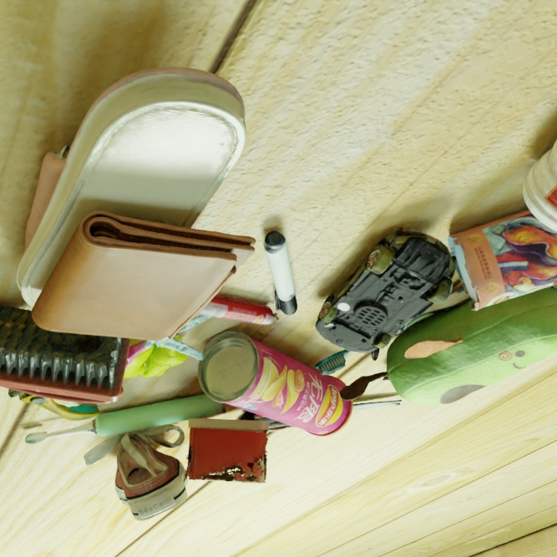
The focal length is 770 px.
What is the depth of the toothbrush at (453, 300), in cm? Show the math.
Edges: (319, 371), (466, 297)
Actual span parallel to the image plane ≈ 16.4 cm
Span in the image = √((466 - 319)² + (371 - 297)²) = 165 px
Depth = focal length × actual span / span in the image = 770 × 16.4 / 165 = 76.5 cm
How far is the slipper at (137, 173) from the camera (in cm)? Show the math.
Edges: (192, 68), (28, 305)
Actual span parallel to the image plane ≈ 17.9 cm
Span in the image = √((192 - 28)² + (305 - 68)²) = 288 px
Depth = focal length × actual span / span in the image = 770 × 17.9 / 288 = 47.9 cm
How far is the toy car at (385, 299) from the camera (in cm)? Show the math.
Edges: (325, 339), (445, 244)
Actual span parallel to the image plane ≈ 13.4 cm
Span in the image = √((445 - 325)² + (339 - 244)²) = 153 px
Depth = focal length × actual span / span in the image = 770 × 13.4 / 153 = 67.4 cm
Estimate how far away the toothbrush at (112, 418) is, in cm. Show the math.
Edges: (25, 441), (222, 403)
Actual span parallel to the image plane ≈ 22.2 cm
Span in the image = √((222 - 25)² + (441 - 403)²) = 201 px
Depth = focal length × actual span / span in the image = 770 × 22.2 / 201 = 85.0 cm
